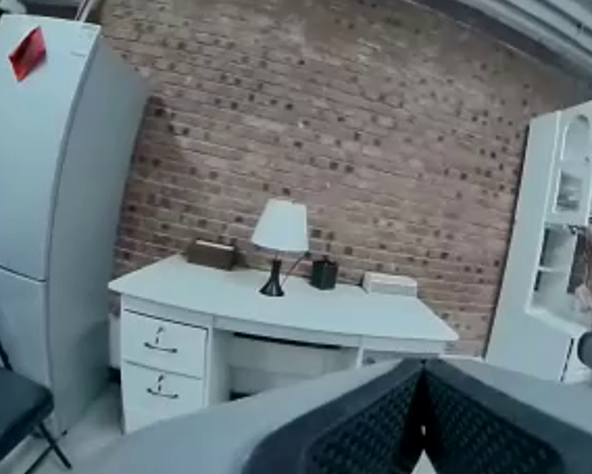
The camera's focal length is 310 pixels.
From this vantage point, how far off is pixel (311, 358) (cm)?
Looks like 155.5 cm.
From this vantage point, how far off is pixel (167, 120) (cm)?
Looks like 158.4 cm.
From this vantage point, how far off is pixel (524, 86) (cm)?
Looks like 150.3 cm.
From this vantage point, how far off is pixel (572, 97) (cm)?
Looks like 149.4 cm.
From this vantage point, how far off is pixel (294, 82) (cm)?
Looks like 154.6 cm.
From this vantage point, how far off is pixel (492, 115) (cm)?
Looks like 153.5 cm.
